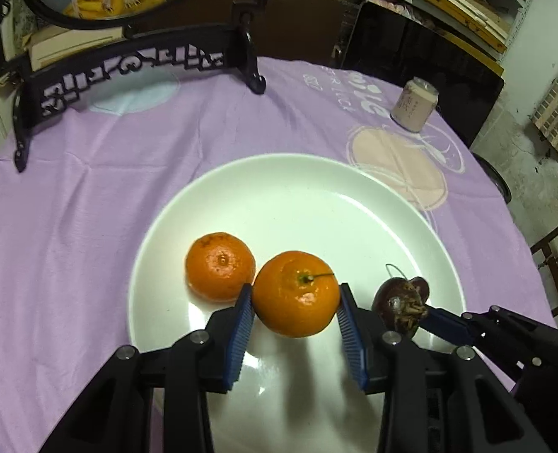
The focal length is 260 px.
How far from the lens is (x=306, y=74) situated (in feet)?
1.400

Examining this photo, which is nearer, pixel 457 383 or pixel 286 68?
pixel 457 383

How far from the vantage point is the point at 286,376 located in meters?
0.147

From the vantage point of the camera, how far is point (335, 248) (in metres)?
0.211

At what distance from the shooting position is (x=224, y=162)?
0.249 meters

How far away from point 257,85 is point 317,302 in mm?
348

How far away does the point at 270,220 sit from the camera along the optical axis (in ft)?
0.691

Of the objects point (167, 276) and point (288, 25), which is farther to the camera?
point (288, 25)

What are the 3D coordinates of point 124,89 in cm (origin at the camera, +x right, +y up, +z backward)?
(-23.9, 20.6, -29.3)

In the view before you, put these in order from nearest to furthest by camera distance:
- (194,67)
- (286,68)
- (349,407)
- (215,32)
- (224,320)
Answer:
1. (224,320)
2. (349,407)
3. (215,32)
4. (194,67)
5. (286,68)

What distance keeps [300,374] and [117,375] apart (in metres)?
0.126

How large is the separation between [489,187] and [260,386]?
47.3cm

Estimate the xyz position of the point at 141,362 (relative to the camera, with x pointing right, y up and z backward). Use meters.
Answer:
(-0.046, -0.044, -0.065)

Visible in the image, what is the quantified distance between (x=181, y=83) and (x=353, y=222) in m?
0.332

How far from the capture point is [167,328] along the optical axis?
14.0 cm

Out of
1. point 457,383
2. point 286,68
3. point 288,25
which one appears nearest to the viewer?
point 457,383

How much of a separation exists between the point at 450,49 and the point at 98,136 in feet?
6.307

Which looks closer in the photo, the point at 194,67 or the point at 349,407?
the point at 349,407

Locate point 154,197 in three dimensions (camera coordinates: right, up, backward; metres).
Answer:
(-0.113, 0.026, -0.209)

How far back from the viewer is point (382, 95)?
1.482 ft

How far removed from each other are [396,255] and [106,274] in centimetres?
24.8

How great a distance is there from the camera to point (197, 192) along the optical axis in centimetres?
18.1

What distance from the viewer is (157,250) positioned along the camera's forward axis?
0.498 feet
